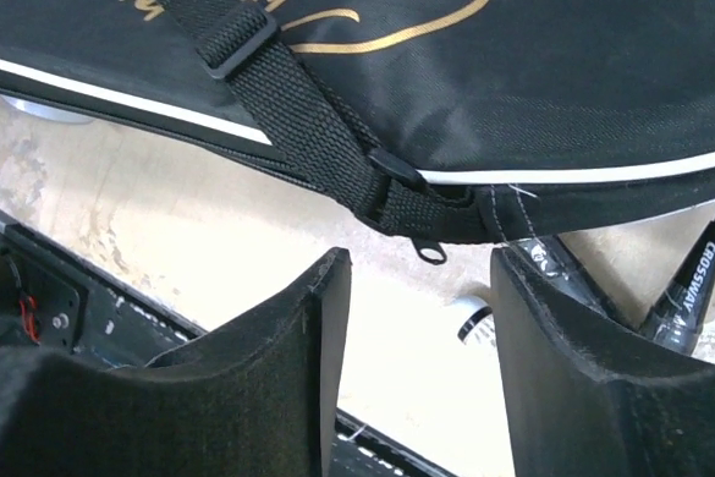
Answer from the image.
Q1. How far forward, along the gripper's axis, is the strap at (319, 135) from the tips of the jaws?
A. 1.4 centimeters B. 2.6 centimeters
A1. A

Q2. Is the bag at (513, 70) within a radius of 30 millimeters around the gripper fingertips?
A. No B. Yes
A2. A

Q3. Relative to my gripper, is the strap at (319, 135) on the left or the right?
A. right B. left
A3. B

